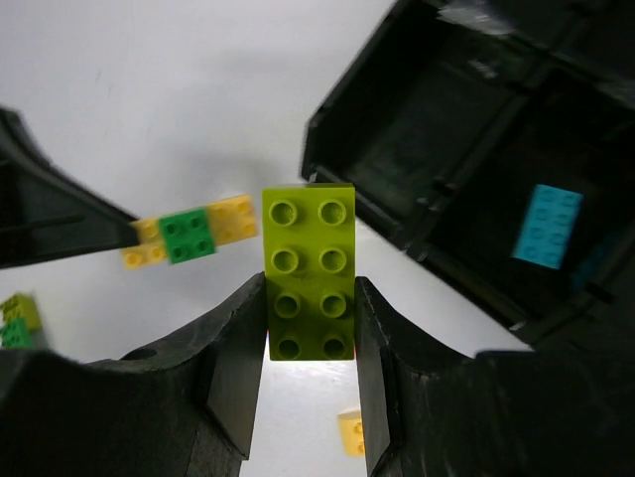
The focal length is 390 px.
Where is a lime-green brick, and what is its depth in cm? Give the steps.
Position in the image: (309, 267)
Edges: (308, 186), (308, 360)
Apparent span = 360 − 186 = 174 px
Actual span ≈ 6.2 cm
Distance = focal length × actual span ÷ apparent span = 390 × 6.2 ÷ 174 = 13.9 cm
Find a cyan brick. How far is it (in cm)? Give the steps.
Position in the image: (548, 226)
Edges: (534, 264), (560, 187)
Apparent span = √((560 − 534)² + (264 − 187)²) = 81 px
Actual span ≈ 6.6 cm
Distance = focal length × actual span ÷ apparent span = 390 × 6.6 ÷ 81 = 31.8 cm
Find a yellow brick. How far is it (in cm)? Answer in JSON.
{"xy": [350, 431], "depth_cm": 34.6}
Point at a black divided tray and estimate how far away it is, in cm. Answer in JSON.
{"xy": [397, 129], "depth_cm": 37.4}
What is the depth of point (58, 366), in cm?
3.8
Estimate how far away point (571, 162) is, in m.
0.331
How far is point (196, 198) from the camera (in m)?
0.430
